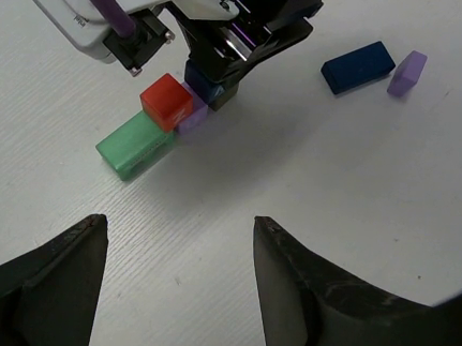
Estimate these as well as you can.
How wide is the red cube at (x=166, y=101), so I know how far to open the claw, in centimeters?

3.4

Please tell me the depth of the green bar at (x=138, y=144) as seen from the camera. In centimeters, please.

34.7

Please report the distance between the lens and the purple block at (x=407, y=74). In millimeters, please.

364

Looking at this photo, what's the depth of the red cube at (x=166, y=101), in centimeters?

32.3

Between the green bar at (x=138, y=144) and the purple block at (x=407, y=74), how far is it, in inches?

9.5

